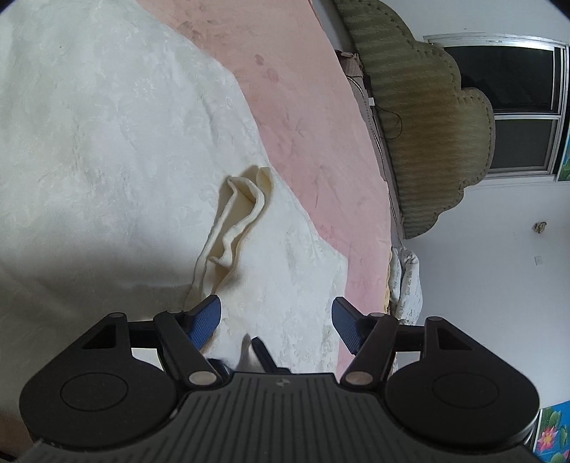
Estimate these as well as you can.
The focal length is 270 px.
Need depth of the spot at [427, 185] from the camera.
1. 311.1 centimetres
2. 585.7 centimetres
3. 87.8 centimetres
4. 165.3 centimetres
4

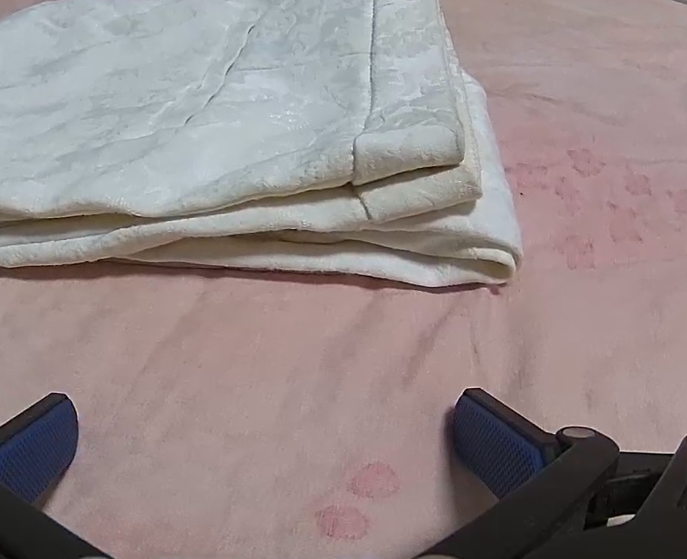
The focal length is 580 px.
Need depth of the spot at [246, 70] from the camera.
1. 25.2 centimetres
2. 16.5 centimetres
1

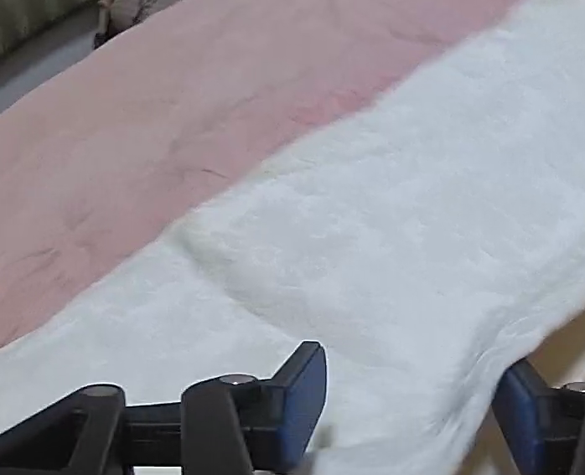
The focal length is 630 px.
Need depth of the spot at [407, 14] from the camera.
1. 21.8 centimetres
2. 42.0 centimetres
2

